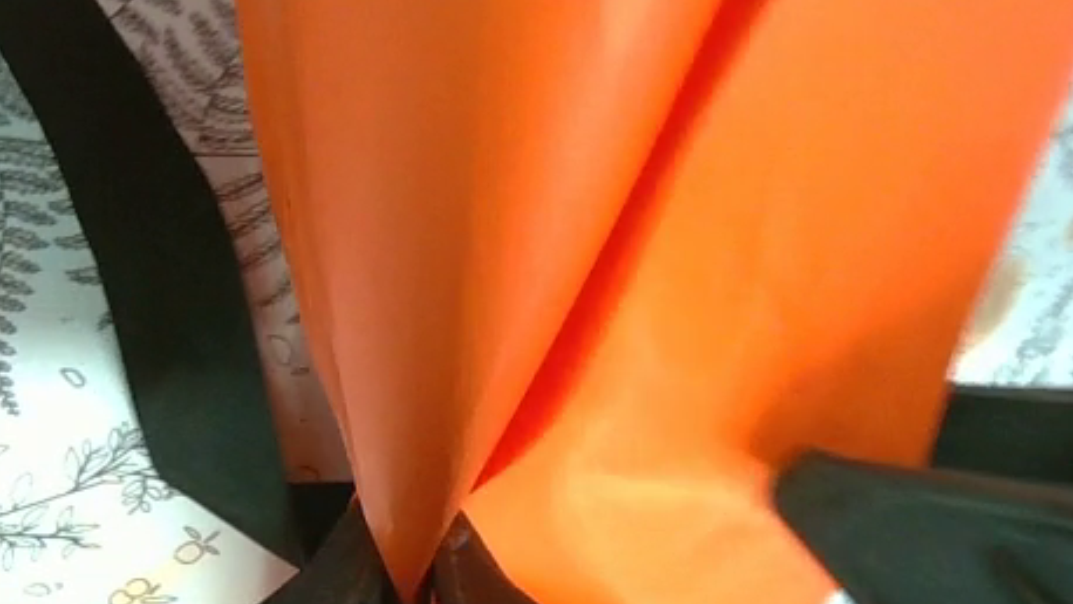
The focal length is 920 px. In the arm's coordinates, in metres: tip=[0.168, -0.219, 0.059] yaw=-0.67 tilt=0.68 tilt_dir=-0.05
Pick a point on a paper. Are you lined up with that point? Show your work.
Paper: pixel (600, 190)
Where the gripper would land if it went straight down: (276, 395)
Gap right in the picture ≈ 0.043 m
Gap up in the picture ≈ 0.046 m
Picture right, in the arm's axes = (cos(yaw), sin(yaw)) = (cos(-0.67), sin(-0.67)) = (0.784, -0.621)
Picture up, in the arm's axes = (-sin(yaw), cos(yaw)) = (0.621, 0.784)
Move = gap right · picture right + gap up · picture up = 0.043 · (0.784, -0.621) + 0.046 · (0.621, 0.784) = (0.062, 0.009) m
New position = tip + move = (0.168, -0.219) + (0.062, 0.009) = (0.230, -0.210) m
Length of the move = √(0.062² + 0.009²) = 0.063 m
Lined up (within 0.02 m)? 0.063 ≥ 0.02, so no
